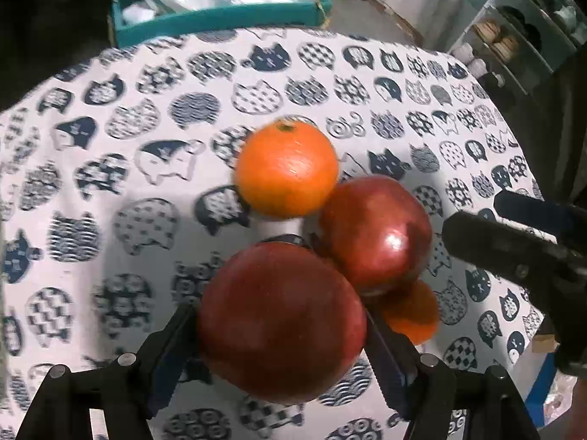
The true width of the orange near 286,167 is 5.8 cm.
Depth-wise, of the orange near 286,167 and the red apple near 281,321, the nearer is the red apple.
